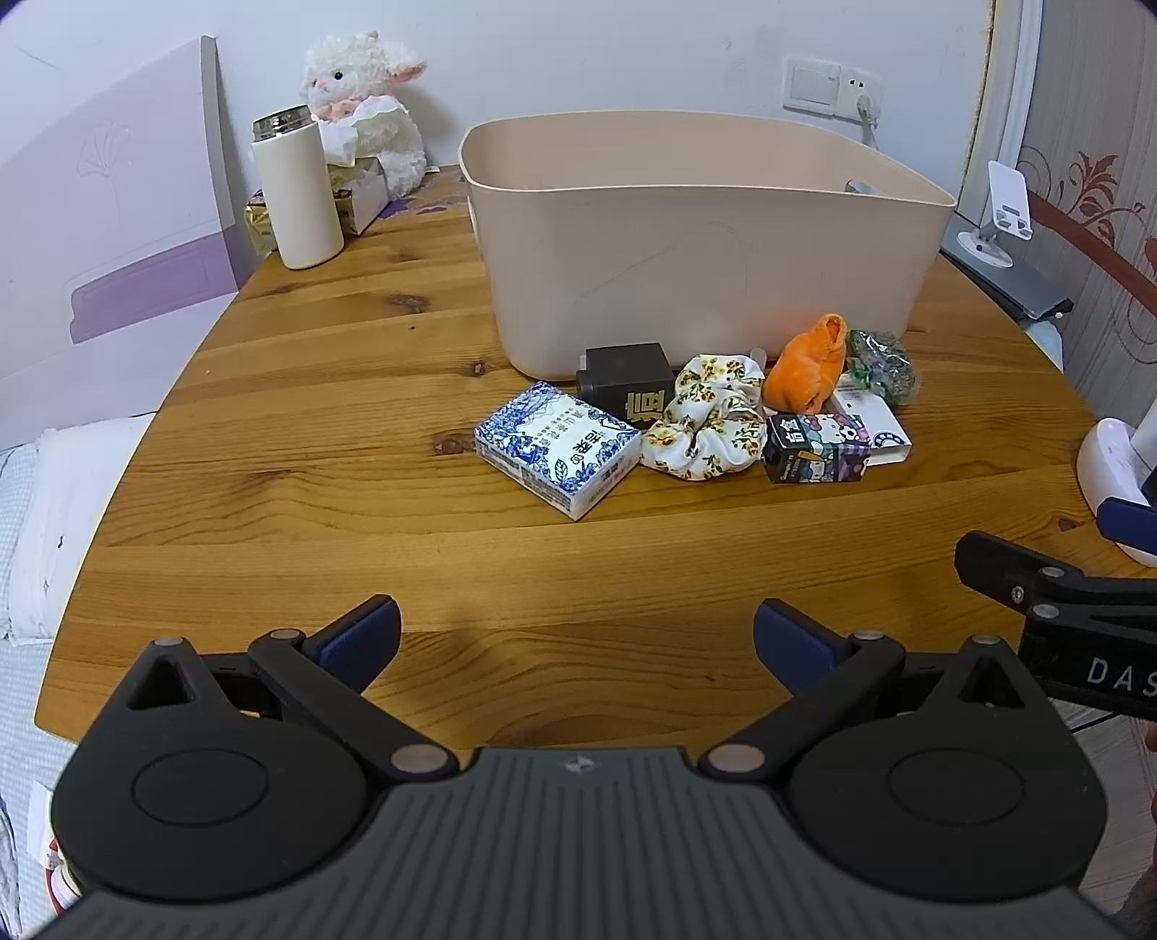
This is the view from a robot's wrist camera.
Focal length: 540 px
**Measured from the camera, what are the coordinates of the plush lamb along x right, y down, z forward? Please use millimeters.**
(-237, -396, 459)

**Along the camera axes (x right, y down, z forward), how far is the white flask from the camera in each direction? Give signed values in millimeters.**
(-249, -243, 378)

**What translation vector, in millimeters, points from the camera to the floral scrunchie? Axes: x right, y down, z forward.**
(59, -22, 249)

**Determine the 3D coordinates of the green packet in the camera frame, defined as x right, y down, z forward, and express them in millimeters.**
(170, -60, 269)

